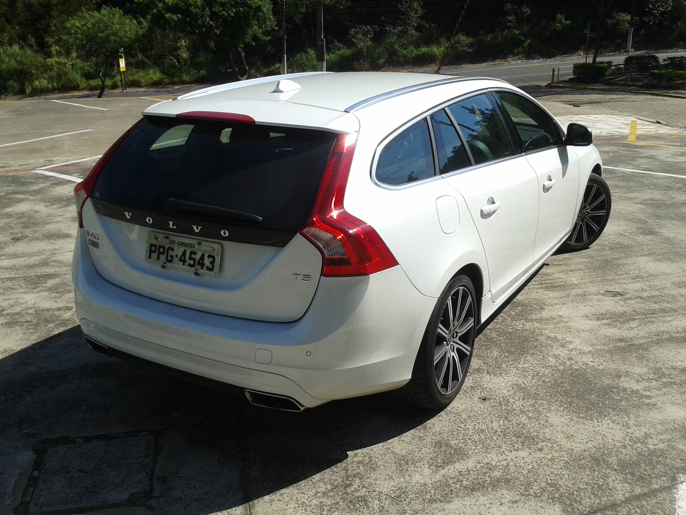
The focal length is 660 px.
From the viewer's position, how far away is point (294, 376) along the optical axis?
2.73 m

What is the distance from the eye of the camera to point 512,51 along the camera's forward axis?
50.2m

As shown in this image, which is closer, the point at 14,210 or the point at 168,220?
the point at 168,220

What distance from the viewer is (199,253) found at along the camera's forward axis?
2879mm

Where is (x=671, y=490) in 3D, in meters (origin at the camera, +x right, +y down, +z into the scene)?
(1.42, 1.01, 2.84)

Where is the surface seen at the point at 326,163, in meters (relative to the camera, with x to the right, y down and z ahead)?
(-0.07, -0.40, 2.79)

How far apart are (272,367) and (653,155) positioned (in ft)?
32.6

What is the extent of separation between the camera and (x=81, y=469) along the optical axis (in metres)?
2.99

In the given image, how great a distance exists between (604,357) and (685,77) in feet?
86.6

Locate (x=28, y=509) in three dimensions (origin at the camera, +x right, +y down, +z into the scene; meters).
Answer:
(-1.31, 1.05, 2.73)

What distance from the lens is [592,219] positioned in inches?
239

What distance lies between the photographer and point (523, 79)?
35250 mm

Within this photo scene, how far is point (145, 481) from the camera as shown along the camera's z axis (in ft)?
9.54

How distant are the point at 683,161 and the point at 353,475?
920cm

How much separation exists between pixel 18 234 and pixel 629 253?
5923mm

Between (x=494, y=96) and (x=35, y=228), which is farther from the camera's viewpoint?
(x=35, y=228)

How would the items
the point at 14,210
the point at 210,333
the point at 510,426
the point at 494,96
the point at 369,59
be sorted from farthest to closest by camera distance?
the point at 369,59, the point at 14,210, the point at 494,96, the point at 510,426, the point at 210,333

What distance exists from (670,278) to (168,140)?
4198 millimetres

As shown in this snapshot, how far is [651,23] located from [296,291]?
5842 cm

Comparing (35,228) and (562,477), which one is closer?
(562,477)

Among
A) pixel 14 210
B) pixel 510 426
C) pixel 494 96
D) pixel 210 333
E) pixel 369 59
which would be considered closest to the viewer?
pixel 210 333

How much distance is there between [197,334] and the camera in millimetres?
2826

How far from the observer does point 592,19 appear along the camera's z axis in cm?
5375
